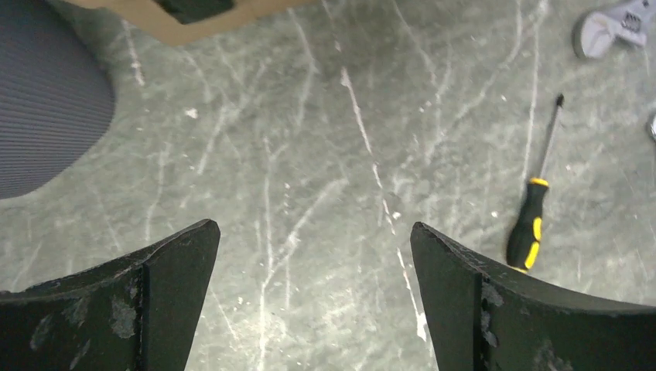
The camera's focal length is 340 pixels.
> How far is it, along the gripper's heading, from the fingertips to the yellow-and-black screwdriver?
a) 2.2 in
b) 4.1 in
b
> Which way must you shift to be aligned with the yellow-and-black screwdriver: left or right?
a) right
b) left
a
